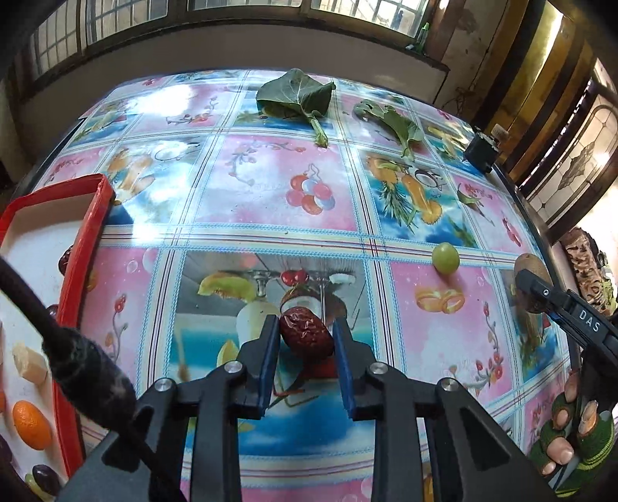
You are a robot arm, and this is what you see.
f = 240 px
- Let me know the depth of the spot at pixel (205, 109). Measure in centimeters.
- The depth is 25.1 cm.
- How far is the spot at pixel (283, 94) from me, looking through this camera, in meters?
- Somewhere near 0.279 m.
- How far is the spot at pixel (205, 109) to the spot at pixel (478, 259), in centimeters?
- It comes to 37.4 cm.
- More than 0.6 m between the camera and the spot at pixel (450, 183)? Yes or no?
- no
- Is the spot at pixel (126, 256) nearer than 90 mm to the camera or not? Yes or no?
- no
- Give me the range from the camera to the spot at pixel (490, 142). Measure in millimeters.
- Its depth is about 277 mm.
